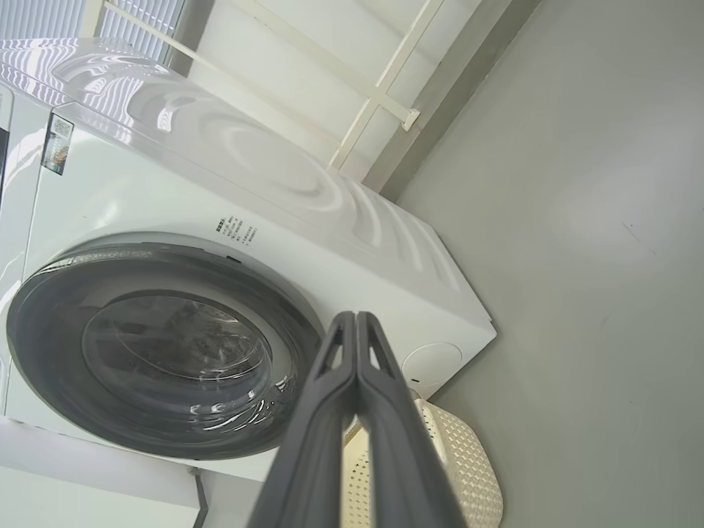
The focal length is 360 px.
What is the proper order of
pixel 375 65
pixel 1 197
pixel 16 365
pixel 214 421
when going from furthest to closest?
pixel 375 65, pixel 214 421, pixel 16 365, pixel 1 197

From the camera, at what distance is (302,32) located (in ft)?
3.385

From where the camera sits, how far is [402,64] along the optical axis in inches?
42.86

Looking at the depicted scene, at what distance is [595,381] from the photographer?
0.449m

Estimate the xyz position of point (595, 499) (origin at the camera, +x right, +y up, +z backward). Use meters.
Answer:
(0.270, -0.260, -0.394)

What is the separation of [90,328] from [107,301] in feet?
0.246

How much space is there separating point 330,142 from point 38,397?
1.003 meters

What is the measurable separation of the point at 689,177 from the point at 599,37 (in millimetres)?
424

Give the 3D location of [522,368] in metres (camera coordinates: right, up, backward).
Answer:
(0.258, -0.159, -0.551)

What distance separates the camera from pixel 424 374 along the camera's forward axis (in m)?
0.632

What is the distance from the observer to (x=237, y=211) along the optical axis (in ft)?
1.408

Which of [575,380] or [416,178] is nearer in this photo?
[575,380]

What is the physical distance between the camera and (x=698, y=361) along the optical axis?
0.365 meters

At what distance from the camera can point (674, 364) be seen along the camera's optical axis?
1.256ft

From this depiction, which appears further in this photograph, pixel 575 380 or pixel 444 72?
pixel 444 72

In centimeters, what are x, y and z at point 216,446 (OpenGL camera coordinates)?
(-24.1, -32.5, -63.4)

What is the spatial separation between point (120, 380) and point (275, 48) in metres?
0.954

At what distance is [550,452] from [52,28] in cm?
156.6

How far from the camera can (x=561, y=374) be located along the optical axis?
1.618 ft

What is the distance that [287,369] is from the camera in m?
0.552

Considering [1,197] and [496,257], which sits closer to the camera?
[1,197]

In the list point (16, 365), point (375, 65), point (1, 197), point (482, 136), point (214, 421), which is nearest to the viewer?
point (1, 197)

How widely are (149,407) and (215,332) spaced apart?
0.192 meters
